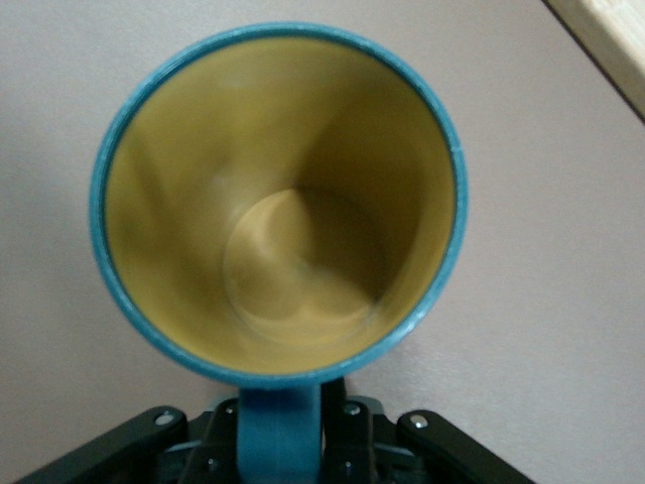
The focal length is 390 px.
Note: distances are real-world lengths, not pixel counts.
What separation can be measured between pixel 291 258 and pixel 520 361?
11.3 centimetres

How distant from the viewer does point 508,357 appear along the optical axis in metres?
0.17

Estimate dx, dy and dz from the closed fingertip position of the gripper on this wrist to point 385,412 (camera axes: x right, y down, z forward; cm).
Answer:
(3.6, 0.9, 0.2)

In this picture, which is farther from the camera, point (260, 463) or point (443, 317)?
point (443, 317)

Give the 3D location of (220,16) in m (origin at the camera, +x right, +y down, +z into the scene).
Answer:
(-0.056, -0.122, 0.205)

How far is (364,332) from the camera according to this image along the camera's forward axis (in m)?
0.11

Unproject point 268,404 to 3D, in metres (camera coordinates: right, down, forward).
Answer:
(-0.013, 0.037, 0.091)

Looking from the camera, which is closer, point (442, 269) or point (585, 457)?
point (442, 269)

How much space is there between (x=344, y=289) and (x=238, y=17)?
15.5cm

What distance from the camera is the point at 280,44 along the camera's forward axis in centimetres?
9.1

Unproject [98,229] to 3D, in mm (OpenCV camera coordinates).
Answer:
(-50, -4, 86)

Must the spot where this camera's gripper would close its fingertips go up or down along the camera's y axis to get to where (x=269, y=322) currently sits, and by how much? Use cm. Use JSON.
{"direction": "up", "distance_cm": 3.0}

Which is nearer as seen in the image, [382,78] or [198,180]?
[382,78]

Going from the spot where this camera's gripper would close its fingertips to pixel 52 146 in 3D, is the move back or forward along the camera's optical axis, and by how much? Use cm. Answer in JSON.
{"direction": "forward", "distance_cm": 1.9}

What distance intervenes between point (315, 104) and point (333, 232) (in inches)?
2.86

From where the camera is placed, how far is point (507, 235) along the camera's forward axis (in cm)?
18.8

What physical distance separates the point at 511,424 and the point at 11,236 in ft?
0.77

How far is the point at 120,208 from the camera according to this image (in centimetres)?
9.5

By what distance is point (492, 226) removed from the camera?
18.9cm

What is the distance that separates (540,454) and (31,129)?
10.81 inches

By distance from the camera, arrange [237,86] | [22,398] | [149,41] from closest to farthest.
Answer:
[237,86]
[22,398]
[149,41]

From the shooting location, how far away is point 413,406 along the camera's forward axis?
0.550 feet

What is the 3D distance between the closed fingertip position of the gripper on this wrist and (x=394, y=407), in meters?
0.04

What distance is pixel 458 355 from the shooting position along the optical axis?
0.570 ft

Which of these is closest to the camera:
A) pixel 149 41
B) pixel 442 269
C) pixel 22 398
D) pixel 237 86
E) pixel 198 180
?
pixel 442 269

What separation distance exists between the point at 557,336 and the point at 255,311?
0.453 feet

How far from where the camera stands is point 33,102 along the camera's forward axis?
18.7cm
